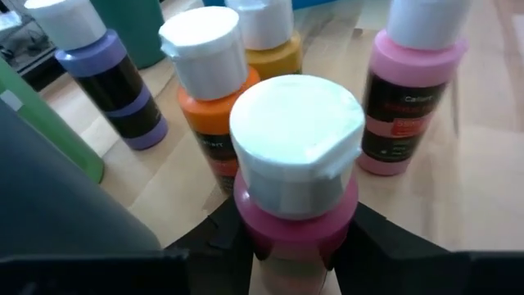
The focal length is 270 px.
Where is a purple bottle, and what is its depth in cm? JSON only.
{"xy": [92, 56], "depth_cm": 13.8}
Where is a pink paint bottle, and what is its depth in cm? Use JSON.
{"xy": [417, 53], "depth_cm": 9.8}
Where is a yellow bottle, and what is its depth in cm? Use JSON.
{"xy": [272, 39], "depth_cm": 10.7}
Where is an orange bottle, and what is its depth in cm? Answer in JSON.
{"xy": [202, 47], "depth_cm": 7.9}
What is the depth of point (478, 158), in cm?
15.2
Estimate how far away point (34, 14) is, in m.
0.122
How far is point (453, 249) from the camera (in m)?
0.124
